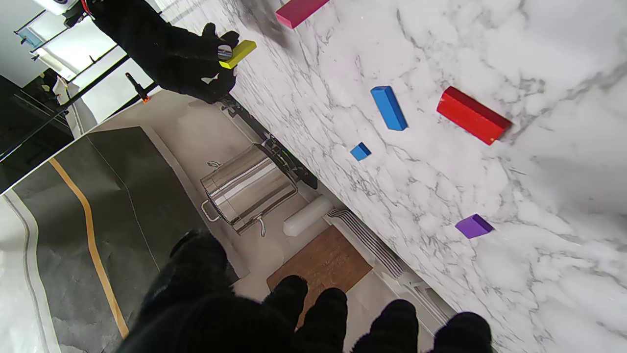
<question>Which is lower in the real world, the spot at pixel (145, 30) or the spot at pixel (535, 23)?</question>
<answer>the spot at pixel (535, 23)</answer>
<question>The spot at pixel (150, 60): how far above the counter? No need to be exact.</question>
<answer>roughly 14 centimeters</answer>
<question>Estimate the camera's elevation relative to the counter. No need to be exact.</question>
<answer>roughly 13 centimeters</answer>
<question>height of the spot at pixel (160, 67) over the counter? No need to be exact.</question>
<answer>roughly 13 centimeters</answer>
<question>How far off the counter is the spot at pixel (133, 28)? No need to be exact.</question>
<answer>roughly 13 centimeters</answer>
